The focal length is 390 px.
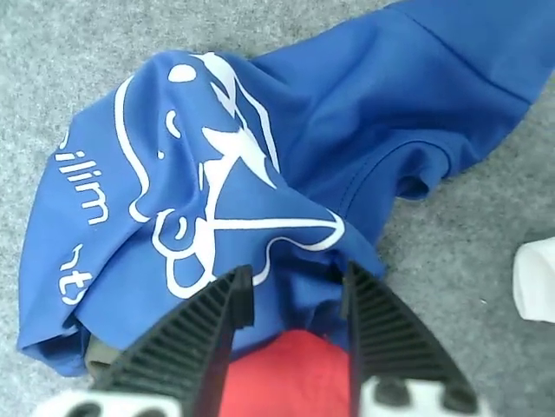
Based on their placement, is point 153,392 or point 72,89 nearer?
point 153,392

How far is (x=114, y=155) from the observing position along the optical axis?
176mm

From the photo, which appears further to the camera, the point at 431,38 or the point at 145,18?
the point at 145,18

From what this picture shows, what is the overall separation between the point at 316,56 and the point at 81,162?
0.122 metres

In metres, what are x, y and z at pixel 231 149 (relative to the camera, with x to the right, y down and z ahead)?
(-0.016, -0.021, 0.141)

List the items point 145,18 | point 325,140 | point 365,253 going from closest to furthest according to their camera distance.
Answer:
point 365,253
point 325,140
point 145,18

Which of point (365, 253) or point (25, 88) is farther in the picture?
point (25, 88)

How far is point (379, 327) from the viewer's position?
95 millimetres

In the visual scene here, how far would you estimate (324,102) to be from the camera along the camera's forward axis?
187 mm

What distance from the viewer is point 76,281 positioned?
175 mm

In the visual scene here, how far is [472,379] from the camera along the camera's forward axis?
21.5 centimetres

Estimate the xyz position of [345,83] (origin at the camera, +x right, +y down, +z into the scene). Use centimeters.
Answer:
(3.2, -5.8, 18.2)

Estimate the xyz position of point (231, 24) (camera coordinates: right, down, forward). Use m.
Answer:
(-0.024, -0.100, 0.213)

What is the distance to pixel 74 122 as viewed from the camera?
16.9cm

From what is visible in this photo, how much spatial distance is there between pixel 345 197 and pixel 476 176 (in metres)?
0.073

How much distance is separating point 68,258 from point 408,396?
16.0 cm

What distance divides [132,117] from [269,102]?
0.068 m

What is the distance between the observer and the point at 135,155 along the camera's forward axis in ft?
0.575

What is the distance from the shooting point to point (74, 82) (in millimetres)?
225

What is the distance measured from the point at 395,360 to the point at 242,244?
0.064m

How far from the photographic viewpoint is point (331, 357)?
0.449 feet

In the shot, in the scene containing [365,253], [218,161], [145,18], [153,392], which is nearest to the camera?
[153,392]

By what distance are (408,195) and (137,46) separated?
0.169m
